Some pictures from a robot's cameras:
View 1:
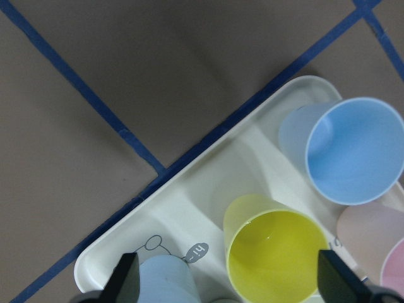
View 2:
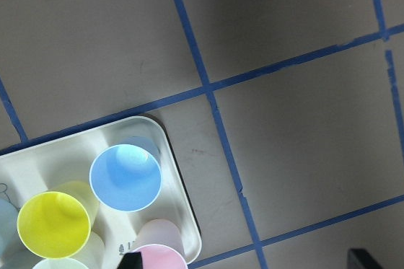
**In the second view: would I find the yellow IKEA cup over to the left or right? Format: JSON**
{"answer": "left"}

